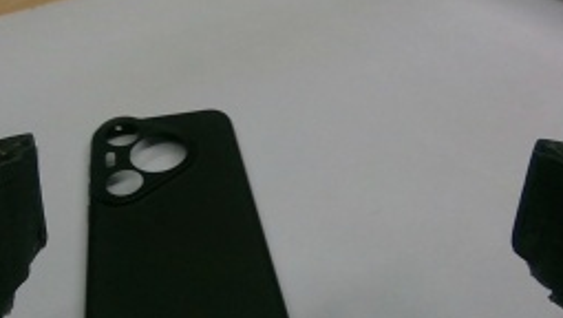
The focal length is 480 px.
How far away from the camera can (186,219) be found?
0.215 meters

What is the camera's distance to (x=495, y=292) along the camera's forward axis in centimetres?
21.1

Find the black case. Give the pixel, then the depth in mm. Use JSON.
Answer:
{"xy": [179, 259], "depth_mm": 200}

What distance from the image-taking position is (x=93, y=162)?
0.782ft

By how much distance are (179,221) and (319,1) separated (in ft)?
0.819

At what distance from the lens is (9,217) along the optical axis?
7.5 centimetres

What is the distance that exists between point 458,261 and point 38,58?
289 millimetres

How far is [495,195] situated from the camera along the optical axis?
25.1cm

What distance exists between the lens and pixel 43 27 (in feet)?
1.135

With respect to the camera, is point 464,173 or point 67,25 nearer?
point 464,173

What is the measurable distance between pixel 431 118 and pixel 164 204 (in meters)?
0.165

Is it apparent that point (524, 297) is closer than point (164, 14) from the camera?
Yes

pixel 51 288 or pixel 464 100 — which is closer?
pixel 51 288

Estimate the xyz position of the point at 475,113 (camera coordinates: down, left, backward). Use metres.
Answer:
(-0.027, -0.115, -0.297)

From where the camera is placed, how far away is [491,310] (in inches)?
8.08

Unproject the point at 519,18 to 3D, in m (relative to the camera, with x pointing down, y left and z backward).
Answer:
(-0.108, -0.182, -0.382)

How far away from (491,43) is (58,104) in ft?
0.983

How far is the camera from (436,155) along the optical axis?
269 millimetres
